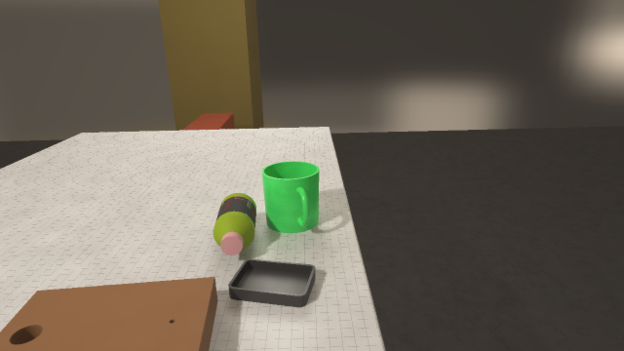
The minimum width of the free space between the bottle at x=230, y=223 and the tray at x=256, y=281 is 1.8 cm.
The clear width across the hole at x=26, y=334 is 2.7 cm.
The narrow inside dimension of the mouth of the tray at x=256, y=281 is 6.2 cm.
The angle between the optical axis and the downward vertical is 70°.
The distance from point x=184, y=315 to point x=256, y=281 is 12.2 cm.
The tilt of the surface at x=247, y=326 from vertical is 90°.
